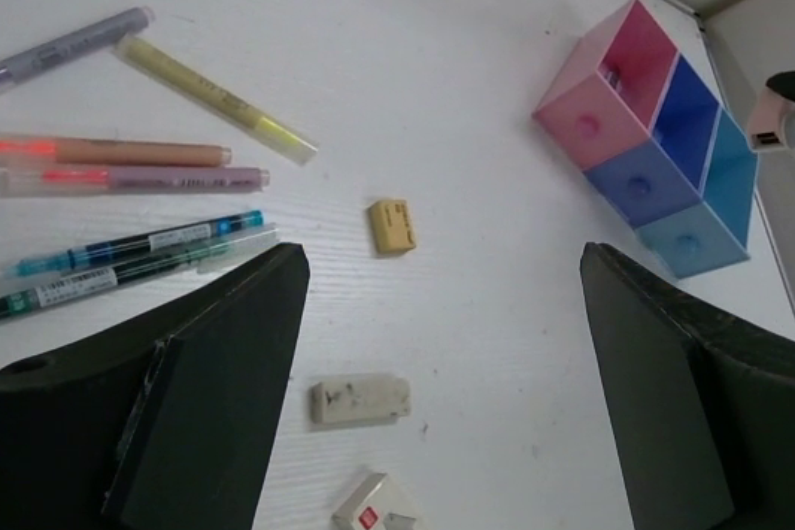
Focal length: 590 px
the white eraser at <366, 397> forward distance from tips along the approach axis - 0.03 m
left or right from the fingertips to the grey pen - left
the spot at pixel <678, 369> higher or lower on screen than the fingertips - lower
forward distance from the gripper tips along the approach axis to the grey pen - 0.17 m
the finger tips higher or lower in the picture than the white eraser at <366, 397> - higher
